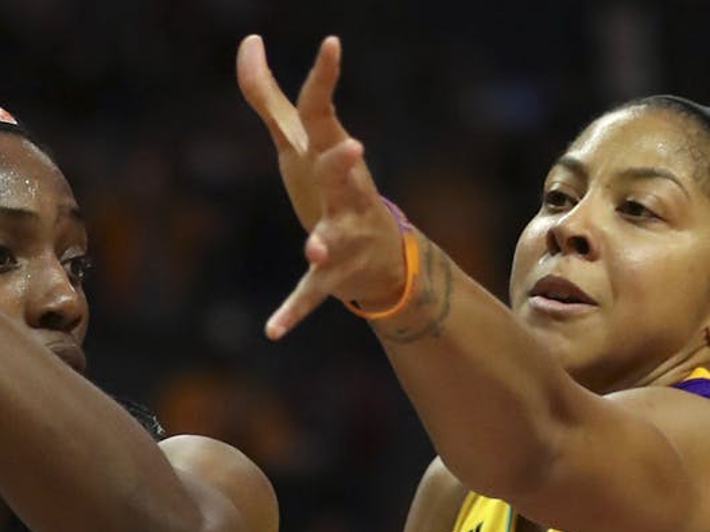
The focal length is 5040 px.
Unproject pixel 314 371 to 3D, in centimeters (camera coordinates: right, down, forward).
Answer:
(-19, 49, 2329)

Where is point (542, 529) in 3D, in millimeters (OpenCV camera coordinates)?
(272, 383, 7313)

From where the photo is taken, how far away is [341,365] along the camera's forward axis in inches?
913

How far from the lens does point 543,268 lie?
23.0ft

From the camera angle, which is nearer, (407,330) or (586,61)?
(407,330)

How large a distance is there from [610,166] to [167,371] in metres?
15.1

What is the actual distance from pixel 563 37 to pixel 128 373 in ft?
43.3

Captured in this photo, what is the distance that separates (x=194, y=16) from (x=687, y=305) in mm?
20437

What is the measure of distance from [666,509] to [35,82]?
18.8 metres

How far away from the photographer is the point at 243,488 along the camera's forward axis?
20.7 ft

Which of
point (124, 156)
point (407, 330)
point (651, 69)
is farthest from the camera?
point (651, 69)

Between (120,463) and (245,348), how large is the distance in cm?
1696

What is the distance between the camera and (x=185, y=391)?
21092mm

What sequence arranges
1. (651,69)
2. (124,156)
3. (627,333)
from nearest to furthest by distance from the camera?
(627,333) < (124,156) < (651,69)

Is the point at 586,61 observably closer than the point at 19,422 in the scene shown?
No

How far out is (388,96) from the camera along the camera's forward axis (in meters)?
28.3

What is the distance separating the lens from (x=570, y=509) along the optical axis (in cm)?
578

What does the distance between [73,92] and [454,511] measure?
16976 mm

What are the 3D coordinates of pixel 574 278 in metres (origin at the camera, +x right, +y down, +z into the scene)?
(0.30, 0.02, 6.95)

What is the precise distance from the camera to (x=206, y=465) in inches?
248

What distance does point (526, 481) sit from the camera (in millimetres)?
5638

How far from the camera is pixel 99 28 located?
2863 cm

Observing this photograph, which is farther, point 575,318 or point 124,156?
point 124,156
